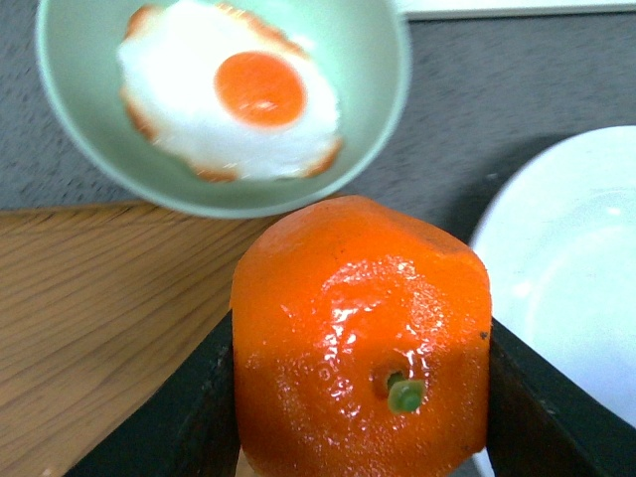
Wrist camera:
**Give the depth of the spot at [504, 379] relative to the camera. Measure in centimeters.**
7.3 cm.

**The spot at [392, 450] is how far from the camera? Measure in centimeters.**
7.4 cm.

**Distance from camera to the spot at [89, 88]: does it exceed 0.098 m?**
Yes.

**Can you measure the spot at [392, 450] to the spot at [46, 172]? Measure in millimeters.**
187 mm.

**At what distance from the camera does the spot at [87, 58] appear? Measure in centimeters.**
15.1 cm.

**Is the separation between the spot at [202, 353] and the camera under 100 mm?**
Yes.

